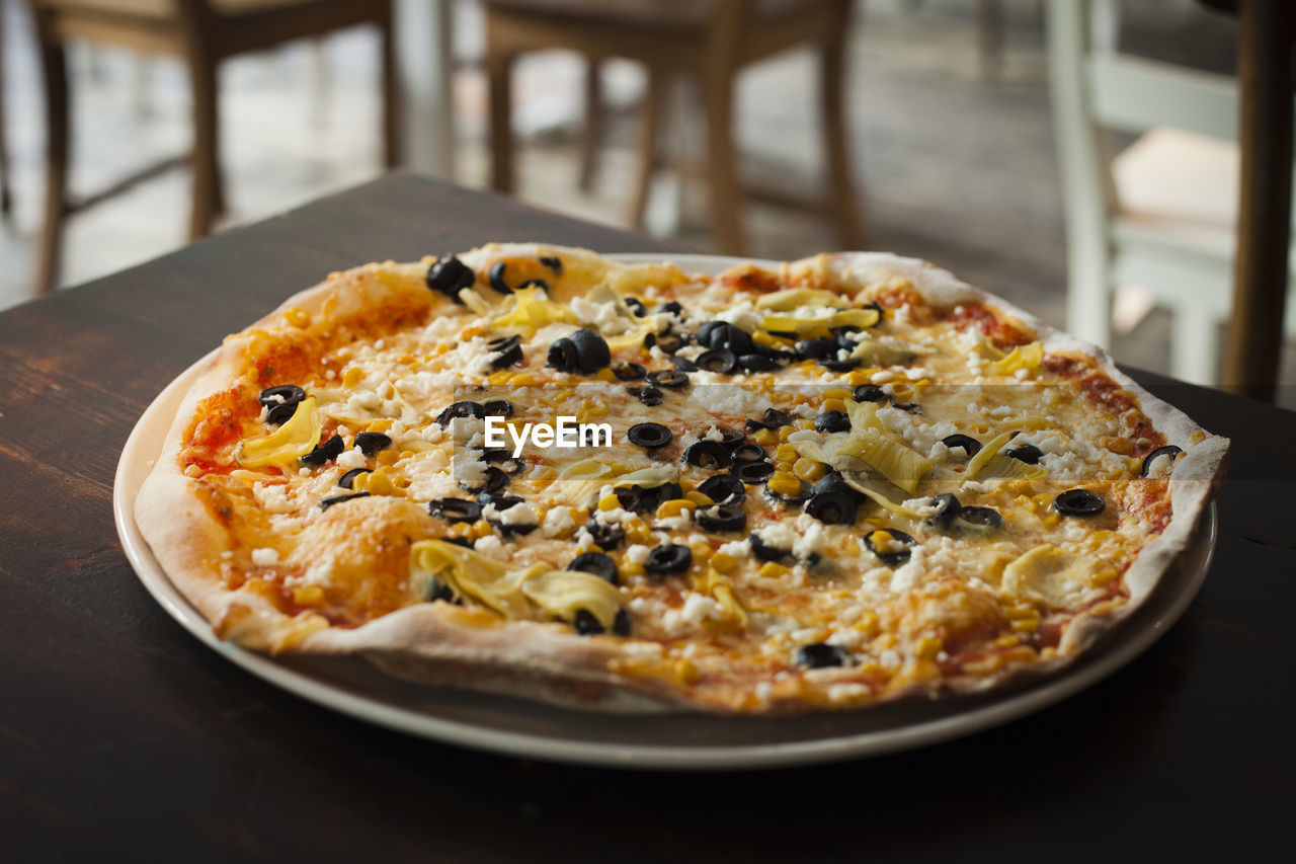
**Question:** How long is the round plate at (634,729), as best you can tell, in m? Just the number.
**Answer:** 0.257

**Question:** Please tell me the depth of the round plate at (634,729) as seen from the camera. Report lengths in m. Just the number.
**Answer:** 0.493

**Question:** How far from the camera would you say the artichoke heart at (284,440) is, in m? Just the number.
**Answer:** 0.614

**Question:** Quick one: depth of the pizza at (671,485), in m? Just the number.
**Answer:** 0.594

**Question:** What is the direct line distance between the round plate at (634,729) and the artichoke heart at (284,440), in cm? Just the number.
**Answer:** 18.1

